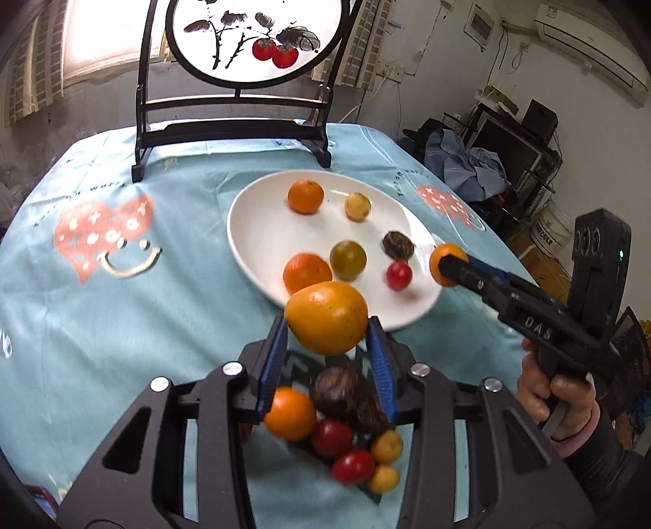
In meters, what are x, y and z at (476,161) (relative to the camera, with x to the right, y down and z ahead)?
(0.784, -0.504, 1.061)

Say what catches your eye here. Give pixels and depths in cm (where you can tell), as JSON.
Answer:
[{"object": "wall air conditioner", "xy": [590, 44]}, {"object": "pale blue printed tablecloth", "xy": [121, 309], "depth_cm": 16.8}, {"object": "white bucket", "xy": [549, 228]}, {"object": "speaker", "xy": [539, 118]}]

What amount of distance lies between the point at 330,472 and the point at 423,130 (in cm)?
137.3

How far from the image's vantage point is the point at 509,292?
0.124 metres

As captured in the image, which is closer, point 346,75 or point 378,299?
point 378,299

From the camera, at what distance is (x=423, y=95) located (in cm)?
112.5

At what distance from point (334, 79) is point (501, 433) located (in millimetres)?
523

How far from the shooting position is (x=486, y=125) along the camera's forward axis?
1.159 meters

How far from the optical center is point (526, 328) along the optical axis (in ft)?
0.351

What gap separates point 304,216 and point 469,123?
1595mm

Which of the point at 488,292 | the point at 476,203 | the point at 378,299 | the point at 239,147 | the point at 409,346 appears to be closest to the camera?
the point at 488,292

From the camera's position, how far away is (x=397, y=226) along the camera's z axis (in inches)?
13.96

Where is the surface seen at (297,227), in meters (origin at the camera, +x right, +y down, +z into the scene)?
(-0.035, -0.037, 0.302)

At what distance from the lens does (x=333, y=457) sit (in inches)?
5.47

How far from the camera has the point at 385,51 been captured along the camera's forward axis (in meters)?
0.872

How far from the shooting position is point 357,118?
1.100m

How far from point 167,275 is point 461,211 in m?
0.526
